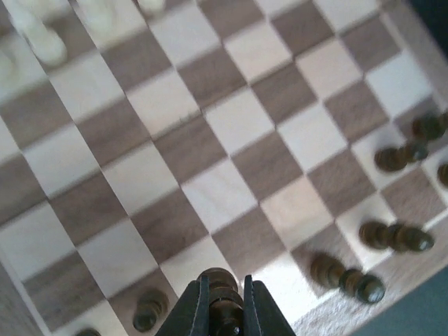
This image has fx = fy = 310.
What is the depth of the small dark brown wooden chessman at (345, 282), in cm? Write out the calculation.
Actual span ≈ 1.1 cm
Edge pixels: (342, 291), (352, 268)
Span in the image = √((352 - 342)² + (291 - 268)²) = 25 px
Distance = focal length · actual span / span in the image = 310 · 1.1 / 25 = 13.6 cm
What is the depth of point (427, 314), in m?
0.190
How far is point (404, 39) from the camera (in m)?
0.180
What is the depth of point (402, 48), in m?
0.180
